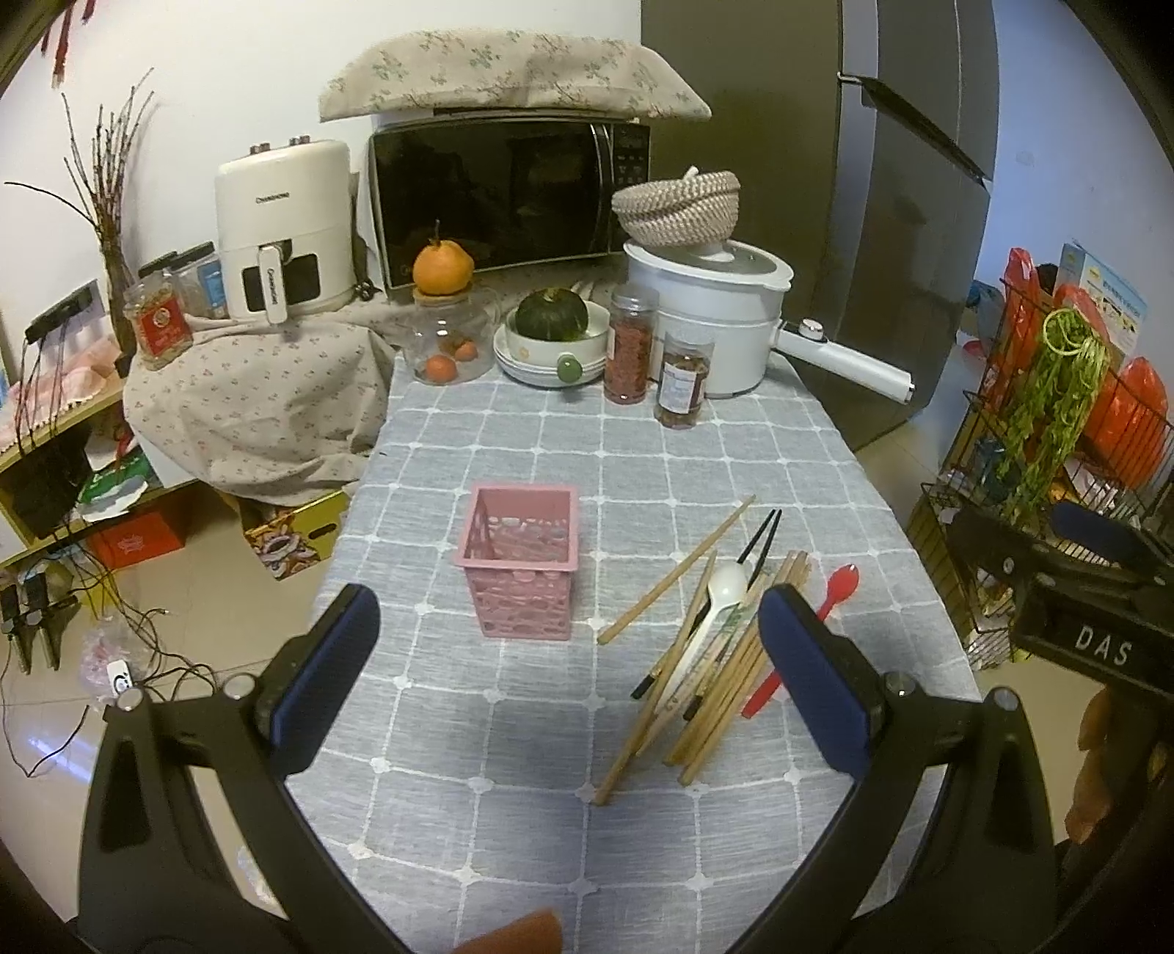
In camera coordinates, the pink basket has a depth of 349 millimeters.
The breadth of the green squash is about 97 millimeters.
